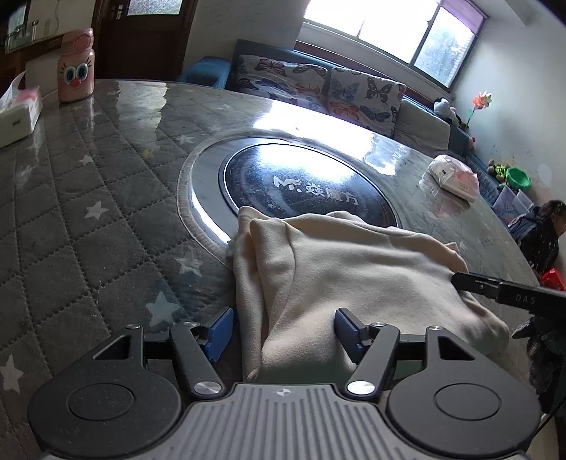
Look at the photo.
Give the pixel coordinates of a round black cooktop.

<301, 180>

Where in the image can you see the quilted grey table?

<88, 198>

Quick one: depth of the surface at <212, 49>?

about 144.0 cm

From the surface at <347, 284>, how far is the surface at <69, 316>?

about 20.7 cm

